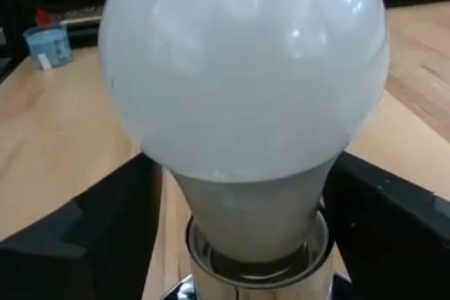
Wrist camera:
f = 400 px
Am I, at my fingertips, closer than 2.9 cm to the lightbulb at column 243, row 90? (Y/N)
N

